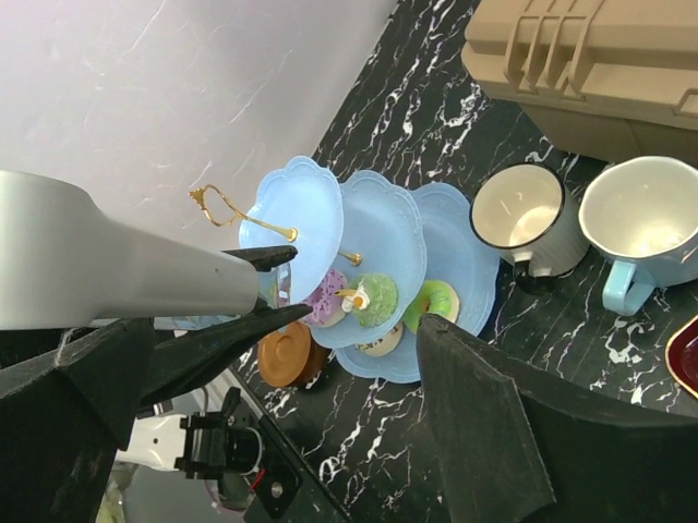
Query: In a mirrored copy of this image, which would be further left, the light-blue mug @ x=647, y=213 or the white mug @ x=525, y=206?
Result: the light-blue mug
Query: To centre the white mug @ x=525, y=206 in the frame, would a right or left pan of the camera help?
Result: right
